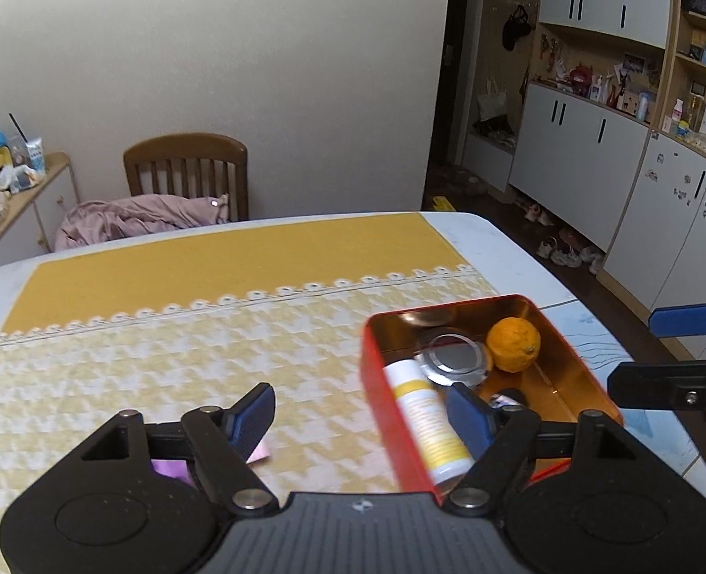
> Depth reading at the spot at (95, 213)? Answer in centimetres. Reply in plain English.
Measured from the camera, the spot at (95, 213) is 80.9 centimetres away.
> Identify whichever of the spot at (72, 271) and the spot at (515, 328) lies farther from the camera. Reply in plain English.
Of the spot at (72, 271) and the spot at (515, 328), the more distant from the viewpoint is the spot at (72, 271).
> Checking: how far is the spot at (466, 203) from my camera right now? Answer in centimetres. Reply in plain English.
Measured from the camera, the spot at (466, 203) is 254.0 centimetres away.
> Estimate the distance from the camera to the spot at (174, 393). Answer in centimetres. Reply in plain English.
The distance between the lens and the spot at (174, 393) is 31.2 centimetres.
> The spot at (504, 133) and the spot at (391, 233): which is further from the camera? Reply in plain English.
Of the spot at (504, 133) and the spot at (391, 233), the more distant from the viewpoint is the spot at (504, 133).
